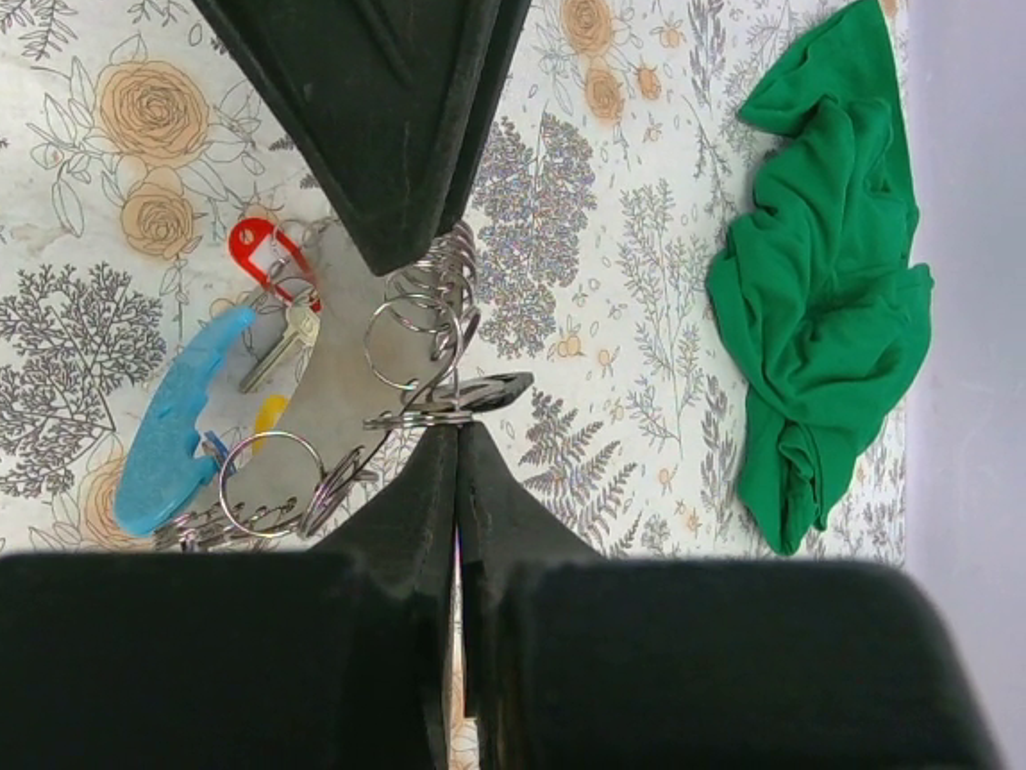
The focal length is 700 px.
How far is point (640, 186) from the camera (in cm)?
40.3
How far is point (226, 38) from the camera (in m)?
0.115
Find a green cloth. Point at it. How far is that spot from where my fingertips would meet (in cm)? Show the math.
Where the fingertips would meet: pixel (458, 436), depth ≈ 14.9 cm
Green cloth: pixel (819, 297), depth ≈ 45.0 cm
Forward = object depth - fingertip depth = 45.0 - 14.9 = 30.1 cm
Right of the fingertips ≈ 23.2 cm
Down from the fingertips ≈ -5.2 cm
Total distance = √(forward² + right² + down²) = √(30.1² + 23.2² + (-5.2)²) = 38.4 cm
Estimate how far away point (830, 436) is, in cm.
45.4
